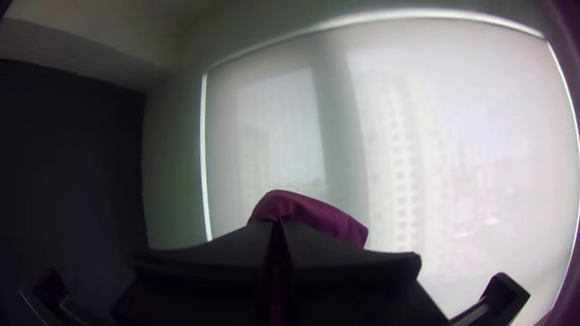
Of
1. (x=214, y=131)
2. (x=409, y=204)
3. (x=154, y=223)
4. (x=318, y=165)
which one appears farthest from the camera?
(x=154, y=223)

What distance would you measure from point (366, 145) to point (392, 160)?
9.3 centimetres

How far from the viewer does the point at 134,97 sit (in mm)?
1048

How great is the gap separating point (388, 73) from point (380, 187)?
369 millimetres

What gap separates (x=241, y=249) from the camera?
5.4cm

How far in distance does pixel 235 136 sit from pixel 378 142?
519 mm

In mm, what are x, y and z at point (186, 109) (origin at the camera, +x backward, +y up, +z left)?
(-939, 285, 440)

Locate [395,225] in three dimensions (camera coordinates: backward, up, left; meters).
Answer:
(-0.536, -0.176, -0.362)

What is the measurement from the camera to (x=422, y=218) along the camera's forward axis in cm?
50.0

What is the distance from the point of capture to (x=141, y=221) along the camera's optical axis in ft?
3.470

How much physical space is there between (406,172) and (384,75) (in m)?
0.315

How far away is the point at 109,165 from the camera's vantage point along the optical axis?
90.9cm

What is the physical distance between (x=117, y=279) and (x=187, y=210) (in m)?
0.692

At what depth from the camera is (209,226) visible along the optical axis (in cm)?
84.3

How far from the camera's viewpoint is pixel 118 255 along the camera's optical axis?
877 millimetres

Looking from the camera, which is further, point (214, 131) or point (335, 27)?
point (214, 131)

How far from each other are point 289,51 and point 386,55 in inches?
14.21

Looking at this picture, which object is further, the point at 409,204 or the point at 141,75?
the point at 141,75

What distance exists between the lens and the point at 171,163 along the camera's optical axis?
981 millimetres

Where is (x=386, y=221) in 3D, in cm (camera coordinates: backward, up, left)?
(-55.1, -16.3, -33.5)

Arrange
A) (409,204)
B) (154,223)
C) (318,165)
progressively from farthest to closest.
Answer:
(154,223), (318,165), (409,204)

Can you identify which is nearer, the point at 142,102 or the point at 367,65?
the point at 367,65

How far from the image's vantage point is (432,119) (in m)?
0.494
